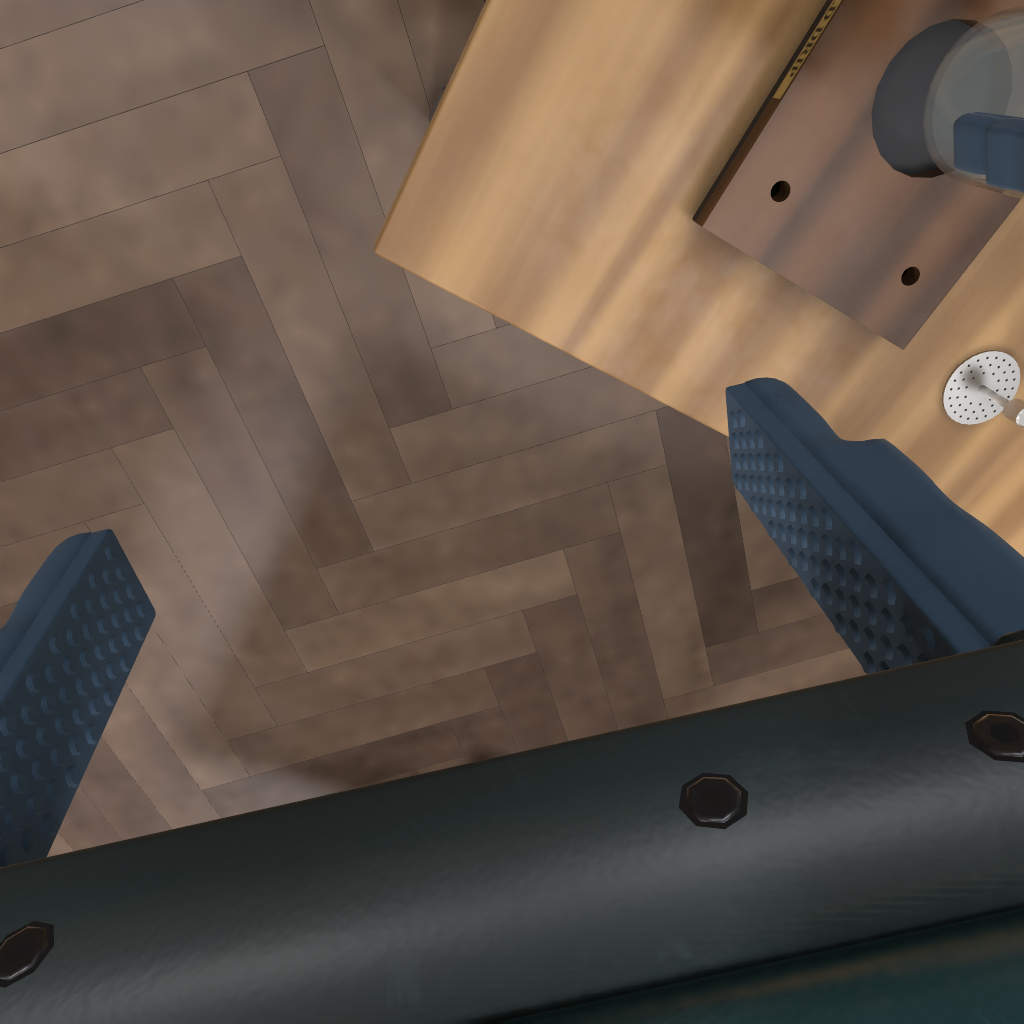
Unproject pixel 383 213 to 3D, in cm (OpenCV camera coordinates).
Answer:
(-17.5, -40.7, 113.2)

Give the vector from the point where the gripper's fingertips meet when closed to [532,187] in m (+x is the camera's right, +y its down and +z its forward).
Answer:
(0.026, -0.175, 0.299)

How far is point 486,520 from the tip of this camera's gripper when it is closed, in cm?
123.6

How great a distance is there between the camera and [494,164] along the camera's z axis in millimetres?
443

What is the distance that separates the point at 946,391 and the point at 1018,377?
4.7cm

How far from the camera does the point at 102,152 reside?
1062 millimetres

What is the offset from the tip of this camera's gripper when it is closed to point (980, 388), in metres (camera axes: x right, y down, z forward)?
(0.316, -0.078, 0.382)

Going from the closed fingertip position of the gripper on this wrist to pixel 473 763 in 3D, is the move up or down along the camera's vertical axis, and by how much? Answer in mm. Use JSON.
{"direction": "down", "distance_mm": 21}

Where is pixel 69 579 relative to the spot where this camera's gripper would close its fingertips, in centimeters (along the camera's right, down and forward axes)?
(-5.6, 1.2, -1.8)

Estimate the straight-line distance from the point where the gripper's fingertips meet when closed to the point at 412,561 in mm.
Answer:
1274

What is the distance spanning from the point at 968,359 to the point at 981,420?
48mm

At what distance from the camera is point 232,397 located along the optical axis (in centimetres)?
123.9

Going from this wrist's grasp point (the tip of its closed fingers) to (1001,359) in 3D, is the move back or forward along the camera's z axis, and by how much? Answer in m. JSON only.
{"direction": "forward", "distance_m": 0.375}

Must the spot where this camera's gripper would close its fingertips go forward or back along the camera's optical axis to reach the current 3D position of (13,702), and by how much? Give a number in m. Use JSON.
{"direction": "back", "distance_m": 0.041}

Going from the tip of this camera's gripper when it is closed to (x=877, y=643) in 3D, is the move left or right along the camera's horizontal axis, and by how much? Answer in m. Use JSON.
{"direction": "right", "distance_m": 0.060}

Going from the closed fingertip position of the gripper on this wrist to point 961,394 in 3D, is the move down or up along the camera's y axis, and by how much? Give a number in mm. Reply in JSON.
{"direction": "up", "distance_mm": 74}

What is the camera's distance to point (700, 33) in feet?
1.385

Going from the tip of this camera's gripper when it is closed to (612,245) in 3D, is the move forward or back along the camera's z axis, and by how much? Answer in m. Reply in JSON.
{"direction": "forward", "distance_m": 0.319}

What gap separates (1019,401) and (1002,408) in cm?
4.7

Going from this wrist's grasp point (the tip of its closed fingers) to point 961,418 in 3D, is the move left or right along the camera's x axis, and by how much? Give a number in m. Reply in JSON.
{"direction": "right", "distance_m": 0.310}
